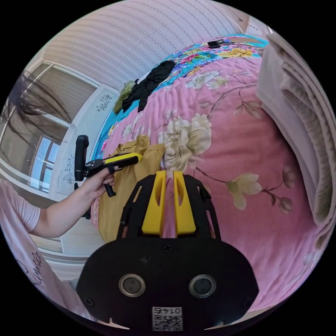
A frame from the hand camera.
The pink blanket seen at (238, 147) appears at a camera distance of 134 mm.
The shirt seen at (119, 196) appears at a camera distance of 308 mm.
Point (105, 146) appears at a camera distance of 758 mm.
